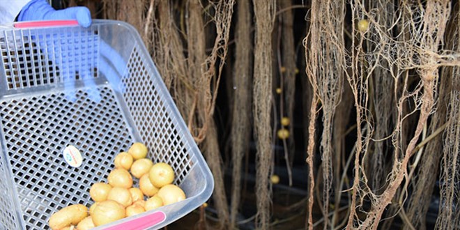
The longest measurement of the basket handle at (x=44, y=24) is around 10.3 cm.
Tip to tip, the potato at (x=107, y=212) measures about 4.9 cm.
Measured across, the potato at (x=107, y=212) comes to 3.2 cm.
